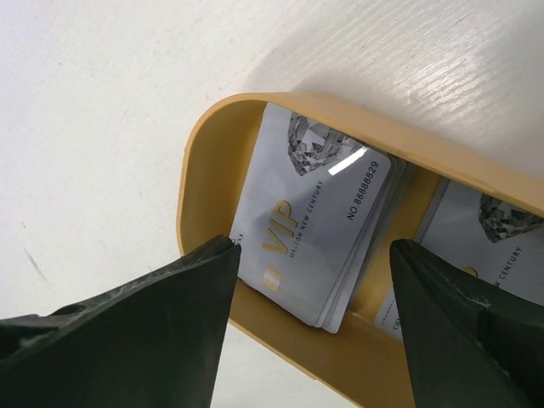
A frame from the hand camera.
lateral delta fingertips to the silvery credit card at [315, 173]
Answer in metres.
right 0.001m
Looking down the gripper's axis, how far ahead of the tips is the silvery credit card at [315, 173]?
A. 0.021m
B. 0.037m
A
